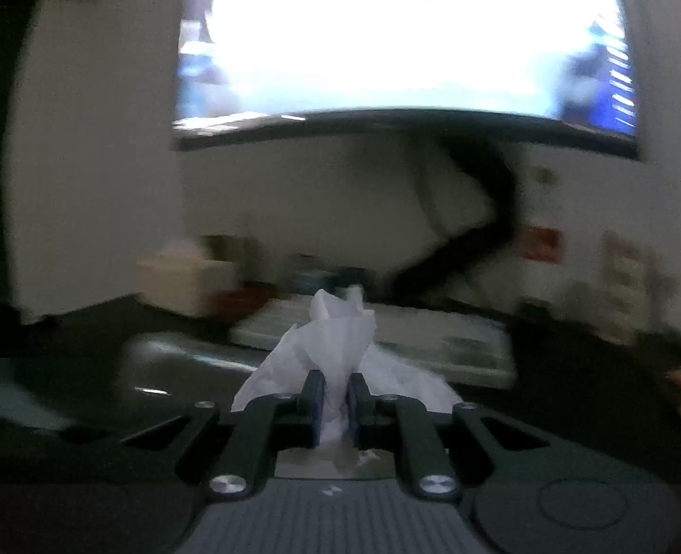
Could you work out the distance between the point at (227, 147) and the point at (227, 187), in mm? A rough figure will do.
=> approx. 90 millimetres
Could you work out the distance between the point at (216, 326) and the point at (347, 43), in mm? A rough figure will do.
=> approx. 394 millimetres
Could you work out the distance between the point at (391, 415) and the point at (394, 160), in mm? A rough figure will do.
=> approx. 577 millimetres
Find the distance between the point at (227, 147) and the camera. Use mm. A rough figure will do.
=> approx. 721 millimetres
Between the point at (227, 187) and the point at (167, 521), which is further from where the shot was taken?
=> the point at (227, 187)
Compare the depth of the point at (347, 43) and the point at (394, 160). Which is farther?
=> the point at (394, 160)
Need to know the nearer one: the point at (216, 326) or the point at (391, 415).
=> the point at (391, 415)
